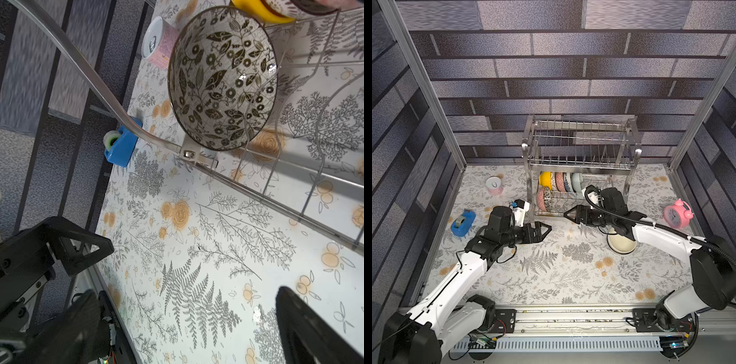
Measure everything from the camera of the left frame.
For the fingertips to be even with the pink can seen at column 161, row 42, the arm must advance 39.2 cm.
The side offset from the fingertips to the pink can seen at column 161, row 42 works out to 4.8 cm to the left.
